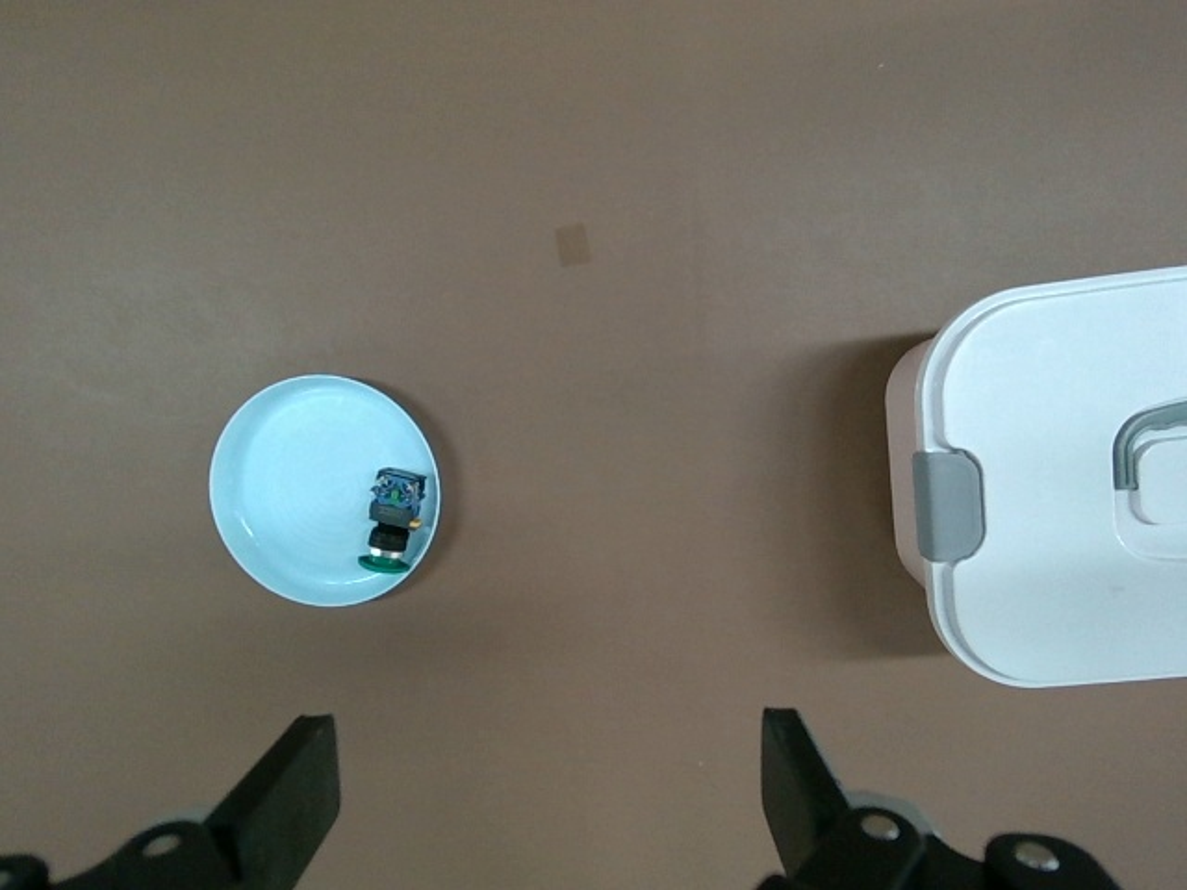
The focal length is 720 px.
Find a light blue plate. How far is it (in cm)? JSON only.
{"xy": [303, 449], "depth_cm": 57.7}
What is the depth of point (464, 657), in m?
0.592
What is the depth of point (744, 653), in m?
0.584
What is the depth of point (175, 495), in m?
0.587
